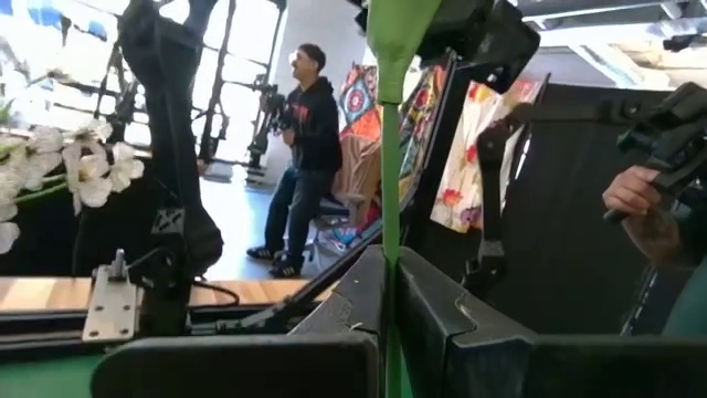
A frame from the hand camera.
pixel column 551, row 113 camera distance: 0.69m.
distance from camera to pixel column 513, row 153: 2.24m.
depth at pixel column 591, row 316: 1.85m.
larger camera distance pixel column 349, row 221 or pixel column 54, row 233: Pixel column 349, row 221.
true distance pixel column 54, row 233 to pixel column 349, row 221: 2.23m.
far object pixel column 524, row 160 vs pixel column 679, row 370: Pixel column 524, row 160.
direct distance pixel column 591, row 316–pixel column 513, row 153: 1.02m.
